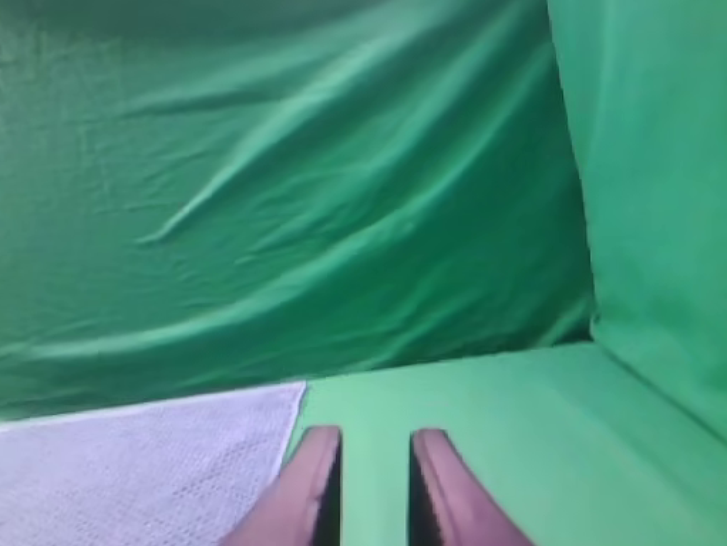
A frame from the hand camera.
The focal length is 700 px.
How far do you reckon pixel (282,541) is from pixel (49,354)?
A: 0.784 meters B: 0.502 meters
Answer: A
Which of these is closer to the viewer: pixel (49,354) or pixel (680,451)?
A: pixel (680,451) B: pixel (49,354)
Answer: A
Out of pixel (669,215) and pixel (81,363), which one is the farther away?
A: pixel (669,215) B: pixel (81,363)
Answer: B
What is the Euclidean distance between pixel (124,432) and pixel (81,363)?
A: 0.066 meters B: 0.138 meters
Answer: B
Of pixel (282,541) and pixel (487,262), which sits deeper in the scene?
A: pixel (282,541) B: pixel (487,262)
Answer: B
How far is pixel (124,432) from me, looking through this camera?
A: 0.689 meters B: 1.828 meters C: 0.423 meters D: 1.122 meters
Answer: A
